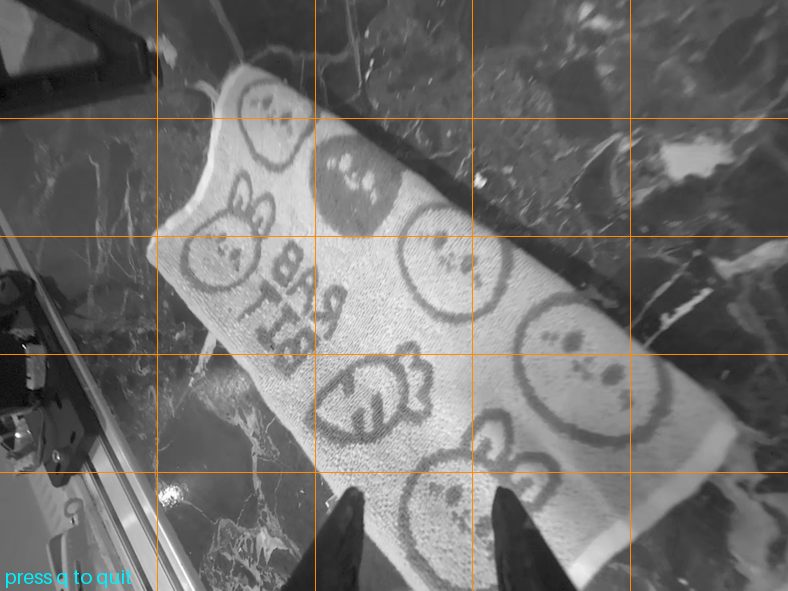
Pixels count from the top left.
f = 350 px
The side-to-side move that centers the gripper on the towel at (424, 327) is 0.2 cm to the right.
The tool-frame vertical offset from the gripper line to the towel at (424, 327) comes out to 1.3 cm up.
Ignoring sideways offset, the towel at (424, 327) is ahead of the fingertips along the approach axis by 6.7 cm.
